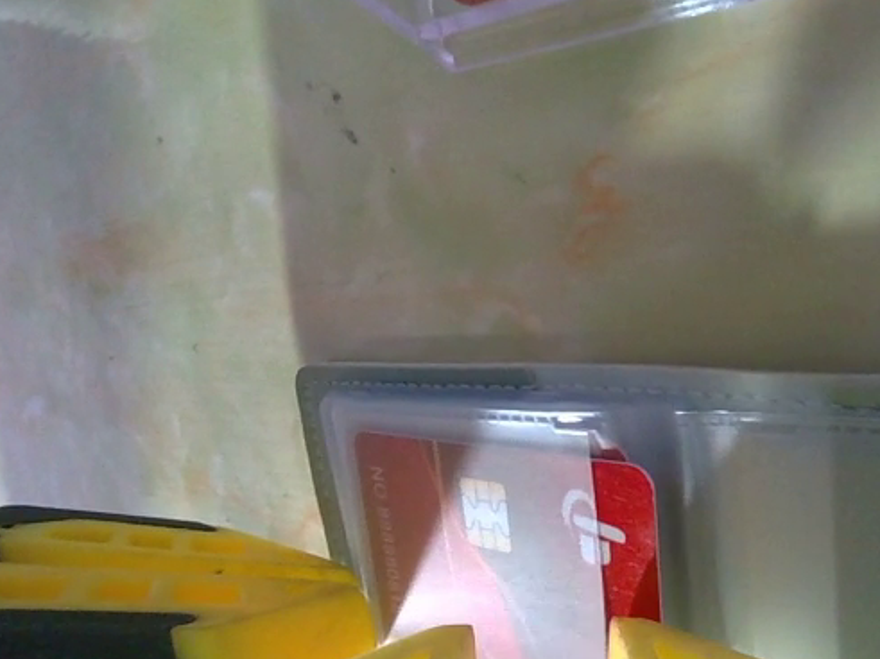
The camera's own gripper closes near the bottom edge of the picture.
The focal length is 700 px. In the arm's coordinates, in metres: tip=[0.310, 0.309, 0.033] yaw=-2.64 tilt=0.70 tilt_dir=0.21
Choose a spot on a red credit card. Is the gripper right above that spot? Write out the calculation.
Red credit card: pixel (491, 516)
Going straight down, the gripper lands at: (579, 626)
Offset right in the picture ≈ -0.015 m
Offset up in the picture ≈ 0.014 m
Picture right, in the arm's axes = (cos(yaw), sin(yaw)) = (cos(-2.64), sin(-2.64)) = (-0.877, -0.481)
Picture up, in the arm's axes = (-sin(yaw), cos(yaw)) = (0.481, -0.877)
Move = offset right × picture right + offset up × picture up = -0.015 × (-0.877, -0.481) + 0.014 × (0.481, -0.877) = (0.020, -0.005) m
New position = tip + move = (0.310, 0.309) + (0.020, -0.005) = (0.330, 0.304) m
Length of the move = √(0.020² + (-0.005)²) = 0.021 m
Lined up (within 0.02 m)? 0.021 ≥ 0.02, so no
